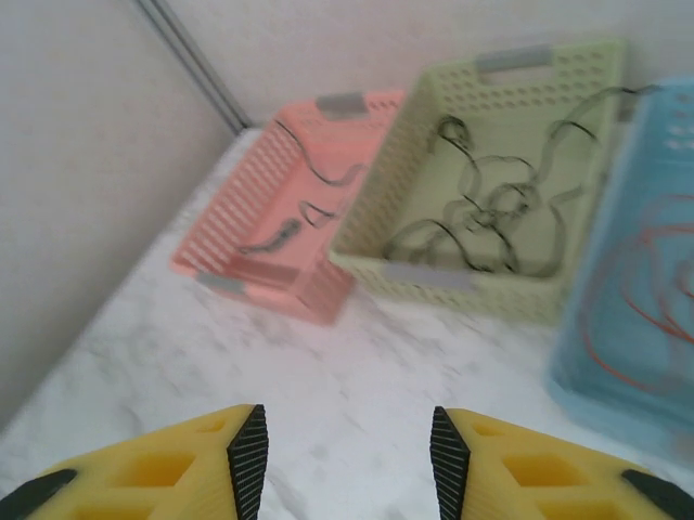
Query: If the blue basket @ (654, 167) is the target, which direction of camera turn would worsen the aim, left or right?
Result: left
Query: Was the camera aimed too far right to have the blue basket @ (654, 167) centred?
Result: no
